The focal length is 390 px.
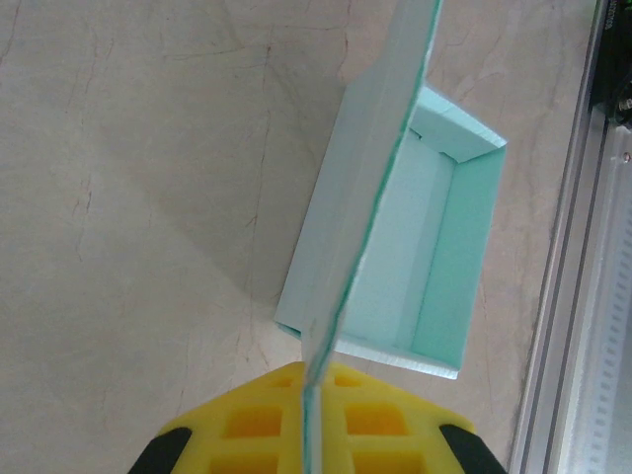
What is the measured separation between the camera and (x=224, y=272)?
0.668ft

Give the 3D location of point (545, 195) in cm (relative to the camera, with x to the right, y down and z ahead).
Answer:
(20.2, -3.7, 33.1)

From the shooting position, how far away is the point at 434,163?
267 millimetres

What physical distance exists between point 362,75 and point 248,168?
0.091 m

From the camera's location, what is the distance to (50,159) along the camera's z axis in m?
0.170

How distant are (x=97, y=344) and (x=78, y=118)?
104 millimetres

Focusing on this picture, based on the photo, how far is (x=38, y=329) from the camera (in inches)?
6.52

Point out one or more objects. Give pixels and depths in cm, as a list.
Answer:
- table (119, 297): 18.1 cm
- paper box (434, 257): 26.1 cm

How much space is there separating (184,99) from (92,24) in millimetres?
50

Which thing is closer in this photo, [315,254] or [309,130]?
[315,254]

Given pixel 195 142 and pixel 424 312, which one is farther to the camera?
pixel 424 312

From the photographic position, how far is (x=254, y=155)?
21.3cm

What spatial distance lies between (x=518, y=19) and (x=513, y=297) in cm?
23.2

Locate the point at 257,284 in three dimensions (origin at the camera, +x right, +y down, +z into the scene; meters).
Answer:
(-0.029, 0.025, 0.212)

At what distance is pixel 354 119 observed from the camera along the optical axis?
8.63 inches

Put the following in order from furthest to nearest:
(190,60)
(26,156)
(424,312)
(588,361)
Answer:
(588,361)
(424,312)
(190,60)
(26,156)

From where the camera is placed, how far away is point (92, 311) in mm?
175

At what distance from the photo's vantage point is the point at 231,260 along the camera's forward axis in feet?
0.674
